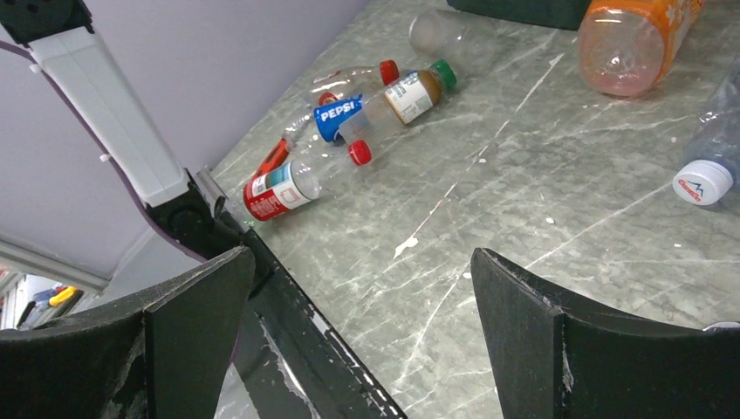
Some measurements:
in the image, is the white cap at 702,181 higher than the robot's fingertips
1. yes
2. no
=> 1
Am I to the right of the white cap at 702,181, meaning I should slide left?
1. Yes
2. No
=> 2
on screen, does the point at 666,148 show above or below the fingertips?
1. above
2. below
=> 1
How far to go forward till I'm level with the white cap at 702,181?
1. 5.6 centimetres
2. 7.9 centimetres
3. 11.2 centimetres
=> 3
